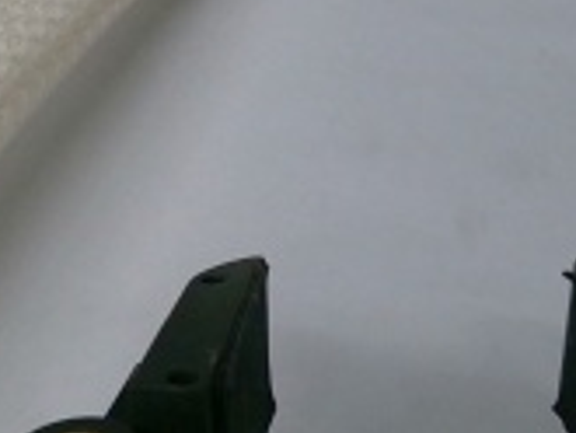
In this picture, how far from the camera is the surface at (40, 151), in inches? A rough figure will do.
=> ~7 inches
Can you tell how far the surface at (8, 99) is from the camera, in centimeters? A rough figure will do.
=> ~16 centimeters
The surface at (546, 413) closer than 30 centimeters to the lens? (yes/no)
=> yes
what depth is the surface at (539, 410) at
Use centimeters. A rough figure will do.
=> ~12 centimeters
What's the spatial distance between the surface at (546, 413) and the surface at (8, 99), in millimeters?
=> ~119 millimeters
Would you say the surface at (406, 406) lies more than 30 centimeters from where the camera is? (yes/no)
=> no
